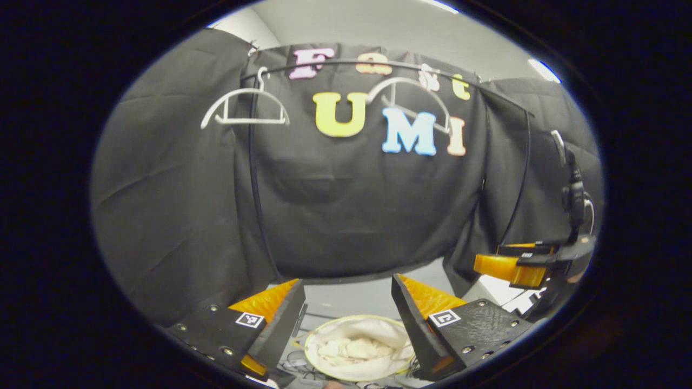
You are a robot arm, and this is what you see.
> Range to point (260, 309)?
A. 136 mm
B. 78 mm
B.
